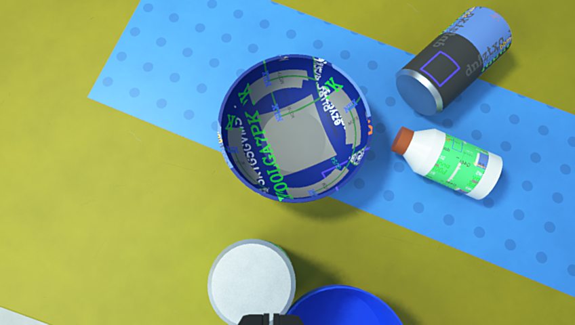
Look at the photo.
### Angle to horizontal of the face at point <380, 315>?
Approx. 75°.

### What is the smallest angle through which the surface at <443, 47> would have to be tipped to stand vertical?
Approx. 59°.

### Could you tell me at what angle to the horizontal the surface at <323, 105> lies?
Approx. 41°.

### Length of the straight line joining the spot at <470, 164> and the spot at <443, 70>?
Approx. 10.3 centimeters.

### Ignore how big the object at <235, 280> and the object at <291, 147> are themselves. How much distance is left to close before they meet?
Approx. 4.0 centimeters.

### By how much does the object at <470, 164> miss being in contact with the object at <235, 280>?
Approx. 16.2 centimeters.

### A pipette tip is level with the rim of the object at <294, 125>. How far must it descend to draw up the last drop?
Approx. 5.9 centimeters.

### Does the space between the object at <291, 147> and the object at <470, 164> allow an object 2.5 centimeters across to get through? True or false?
True.

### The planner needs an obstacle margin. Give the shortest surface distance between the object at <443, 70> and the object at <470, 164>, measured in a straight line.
Approx. 1.7 centimeters.

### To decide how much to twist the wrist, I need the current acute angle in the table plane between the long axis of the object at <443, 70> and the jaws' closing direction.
Approx. 43°.

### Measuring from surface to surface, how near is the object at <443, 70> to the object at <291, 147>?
Approx. 5.7 centimeters.

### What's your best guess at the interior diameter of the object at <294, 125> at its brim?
Approx. 15.2 centimeters.

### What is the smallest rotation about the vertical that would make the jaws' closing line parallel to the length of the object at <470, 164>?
Approx. 24°.

